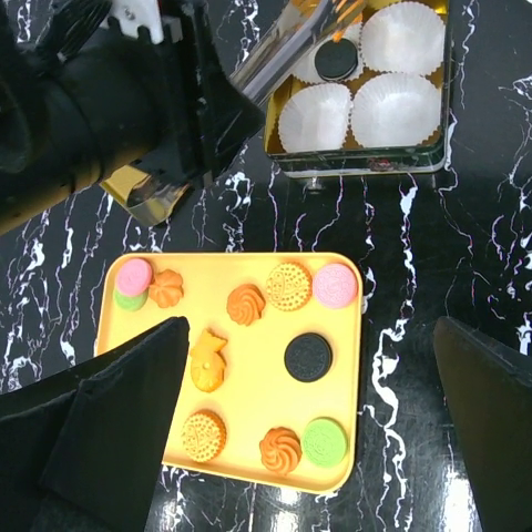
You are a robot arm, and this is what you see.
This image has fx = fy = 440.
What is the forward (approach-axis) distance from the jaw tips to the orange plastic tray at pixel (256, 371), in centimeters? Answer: 12.3
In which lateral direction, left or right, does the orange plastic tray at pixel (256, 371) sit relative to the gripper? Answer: left
